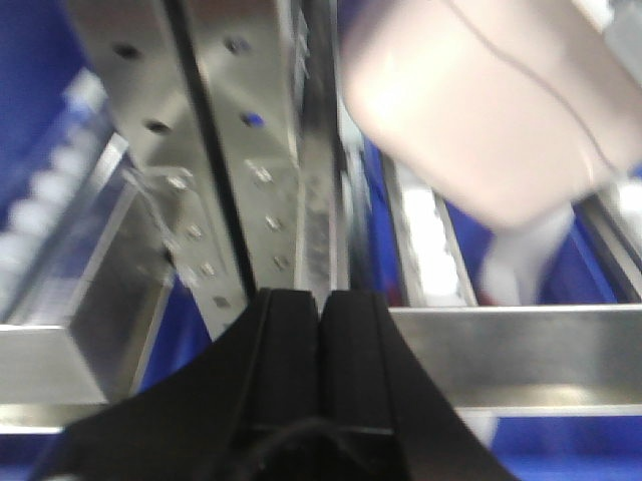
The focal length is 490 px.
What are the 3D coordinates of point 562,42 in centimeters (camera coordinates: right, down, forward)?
(13.0, -9.0, 25.7)

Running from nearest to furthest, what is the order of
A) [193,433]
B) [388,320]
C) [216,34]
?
[193,433]
[388,320]
[216,34]

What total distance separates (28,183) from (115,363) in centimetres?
19.3

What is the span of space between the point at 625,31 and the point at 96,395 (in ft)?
1.06

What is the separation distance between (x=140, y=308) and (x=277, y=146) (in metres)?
0.15

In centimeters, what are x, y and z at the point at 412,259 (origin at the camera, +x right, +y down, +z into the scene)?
(6.9, 2.7, 32.9)

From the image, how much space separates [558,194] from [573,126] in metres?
0.05

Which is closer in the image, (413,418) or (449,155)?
(413,418)

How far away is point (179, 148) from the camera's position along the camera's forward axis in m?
0.31

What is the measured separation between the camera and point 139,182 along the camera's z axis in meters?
0.33

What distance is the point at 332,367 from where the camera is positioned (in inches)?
3.26

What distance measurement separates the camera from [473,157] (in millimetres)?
311

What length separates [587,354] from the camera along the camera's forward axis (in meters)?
0.26

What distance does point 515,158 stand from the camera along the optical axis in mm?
306

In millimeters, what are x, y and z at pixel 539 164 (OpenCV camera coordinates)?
(142, -33, 307)

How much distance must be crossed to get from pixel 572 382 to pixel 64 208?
0.34 m

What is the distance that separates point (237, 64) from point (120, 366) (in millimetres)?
186

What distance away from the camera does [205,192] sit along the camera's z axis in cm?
34.2

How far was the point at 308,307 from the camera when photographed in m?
0.10

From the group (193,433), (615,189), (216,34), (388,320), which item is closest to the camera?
(193,433)

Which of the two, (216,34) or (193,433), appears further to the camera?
(216,34)

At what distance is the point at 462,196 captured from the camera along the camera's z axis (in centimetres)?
33.5
